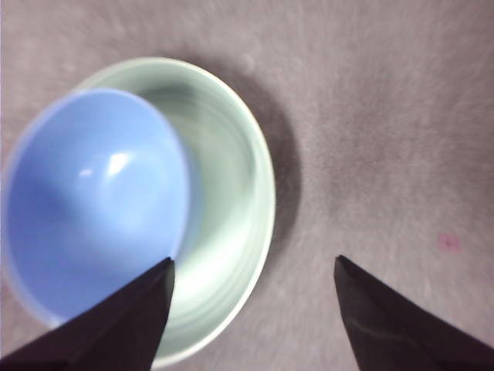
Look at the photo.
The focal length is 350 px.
How far away is the green plate near (218, 270) from the hand's fingertips, in centimetres? A rough figure will do. Answer in JSON. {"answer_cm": 11}
What forward distance along the gripper's pointing direction separates the fingertips from the blue bowl near (96, 202), in centimetres? A rough figure will do. Answer in JSON. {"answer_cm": 14}
How far do the fingertips need to slide left or right to match up with the blue bowl near (96, 202), in centimetres? A rough figure will do. Answer in JSON. Count left as positive. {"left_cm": 12}
